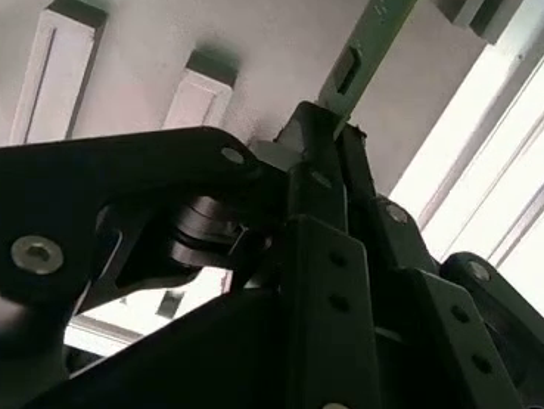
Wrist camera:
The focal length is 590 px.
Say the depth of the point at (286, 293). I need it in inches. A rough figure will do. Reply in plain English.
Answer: The point at (286, 293) is at a depth of 3 inches.
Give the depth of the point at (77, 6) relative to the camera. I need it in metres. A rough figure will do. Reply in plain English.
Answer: The point at (77, 6) appears at a camera distance of 0.19 metres.
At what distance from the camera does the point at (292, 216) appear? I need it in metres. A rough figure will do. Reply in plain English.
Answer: The depth of the point at (292, 216) is 0.10 metres.
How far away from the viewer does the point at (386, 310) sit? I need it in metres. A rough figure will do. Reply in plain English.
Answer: Measured from the camera, the point at (386, 310) is 0.10 metres away.
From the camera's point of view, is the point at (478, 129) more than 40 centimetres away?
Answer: No
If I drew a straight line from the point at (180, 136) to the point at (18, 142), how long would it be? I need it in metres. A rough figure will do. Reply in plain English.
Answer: The Euclidean distance from the point at (180, 136) to the point at (18, 142) measures 0.12 metres.
